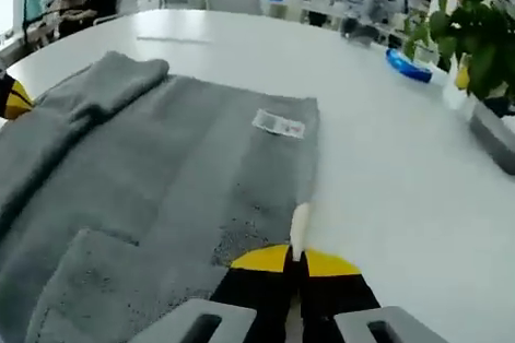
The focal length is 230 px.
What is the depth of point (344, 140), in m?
0.228
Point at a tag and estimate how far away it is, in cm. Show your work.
Pixel: (265, 121)
Edge pixels: (255, 117), (303, 133)
Apparent span = √((303 - 255)² + (133 - 117)²) = 51 px
Real span ≈ 4.4 cm
Distance = focal length × real span / apparent span = 230 × 4.4 / 51 = 19.8 cm
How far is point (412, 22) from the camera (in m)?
0.443
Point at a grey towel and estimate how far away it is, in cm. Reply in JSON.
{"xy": [141, 166], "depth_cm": 13.2}
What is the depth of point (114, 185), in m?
0.114
